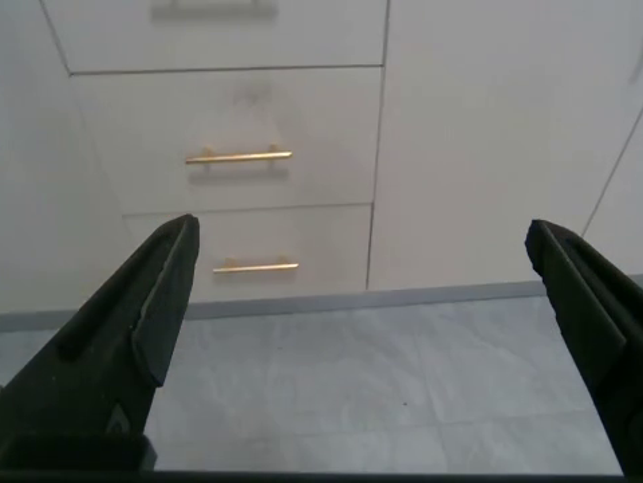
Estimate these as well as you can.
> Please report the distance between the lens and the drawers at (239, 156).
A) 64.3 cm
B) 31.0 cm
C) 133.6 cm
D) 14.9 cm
A
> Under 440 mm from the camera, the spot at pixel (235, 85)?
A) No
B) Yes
A
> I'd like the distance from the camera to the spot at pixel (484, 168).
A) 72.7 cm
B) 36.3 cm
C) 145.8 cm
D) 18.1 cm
A
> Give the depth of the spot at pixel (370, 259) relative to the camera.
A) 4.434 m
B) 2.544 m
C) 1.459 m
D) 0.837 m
D
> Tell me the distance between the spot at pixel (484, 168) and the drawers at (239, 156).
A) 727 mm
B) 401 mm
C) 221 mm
B
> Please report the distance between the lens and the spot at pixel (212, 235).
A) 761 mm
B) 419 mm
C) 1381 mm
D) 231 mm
A
